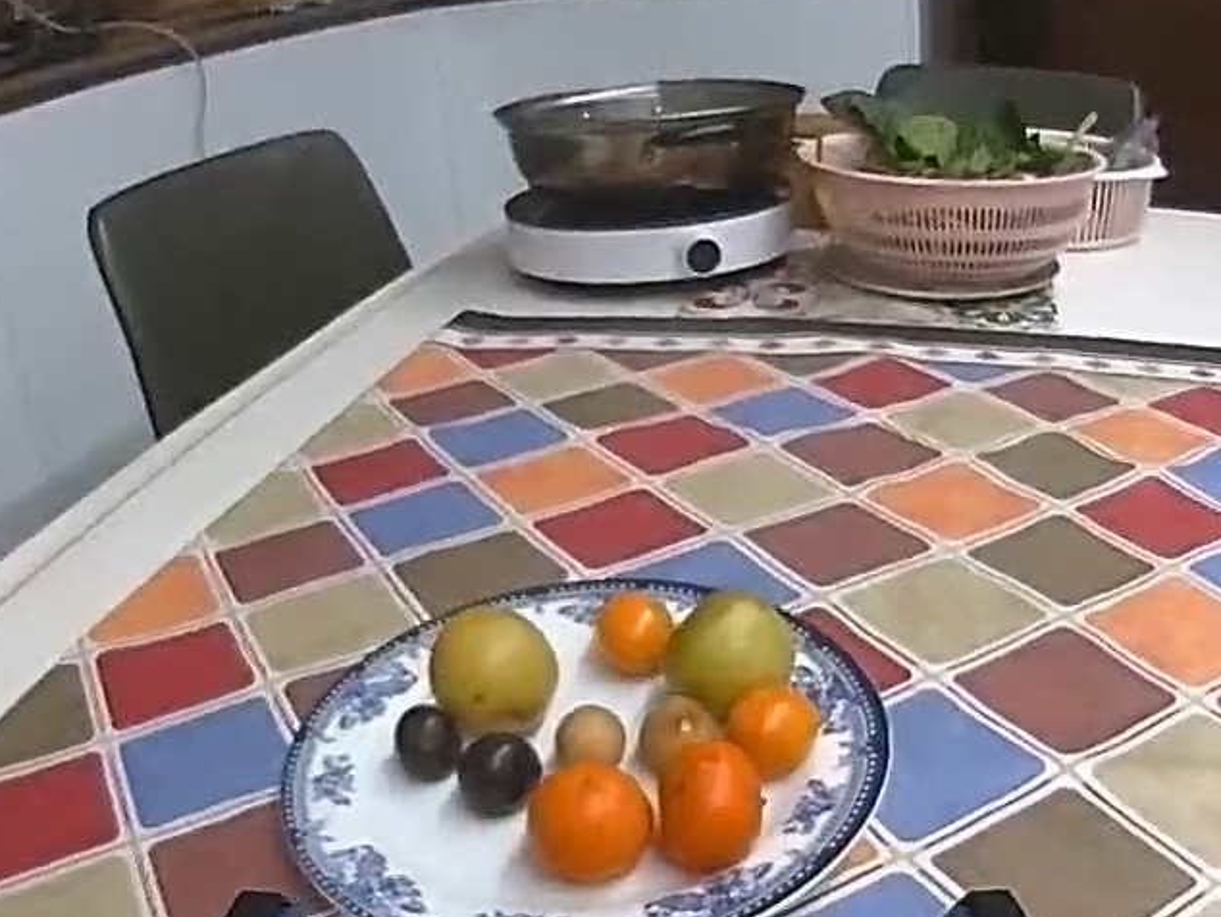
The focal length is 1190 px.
the orange fruit near (588, 815) - width: 3.9 cm
sensor-to-plate near (395, 850) distance: 39.0 cm
the orange fruit near (588, 815) depth value: 36.4 cm
